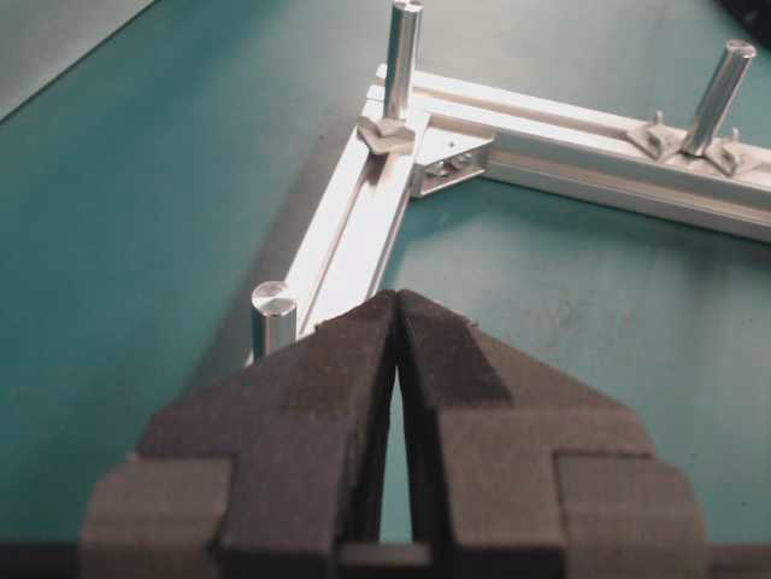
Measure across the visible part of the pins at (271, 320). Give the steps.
True size ≈ 1.1 cm
Edge pixels: (251, 320), (295, 320)
Apparent size = 295 - 251 = 44 px
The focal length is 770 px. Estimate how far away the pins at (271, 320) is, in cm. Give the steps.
Depth = focal length * true size / apparent size = 770 * 1.1 / 44 = 19.3 cm
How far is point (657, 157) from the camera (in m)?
0.34
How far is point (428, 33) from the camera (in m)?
0.46
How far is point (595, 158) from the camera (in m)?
0.35
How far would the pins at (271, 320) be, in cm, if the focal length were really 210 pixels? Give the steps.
Depth = focal length * true size / apparent size = 210 * 1.1 / 44 = 5.3 cm
